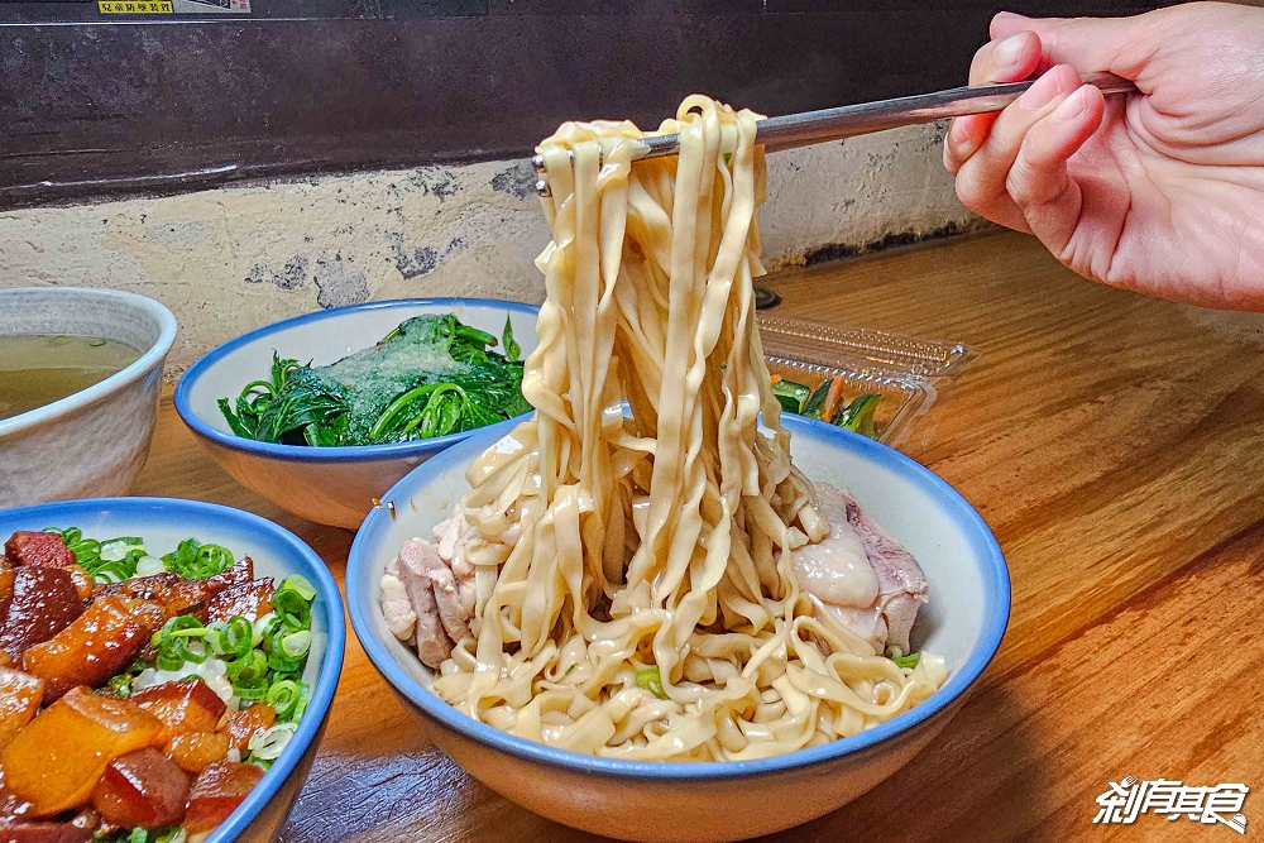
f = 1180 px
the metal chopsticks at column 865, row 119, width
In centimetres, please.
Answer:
0.7
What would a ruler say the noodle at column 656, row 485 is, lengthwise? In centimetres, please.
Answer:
17.5
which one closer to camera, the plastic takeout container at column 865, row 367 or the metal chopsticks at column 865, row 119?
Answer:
metal chopsticks
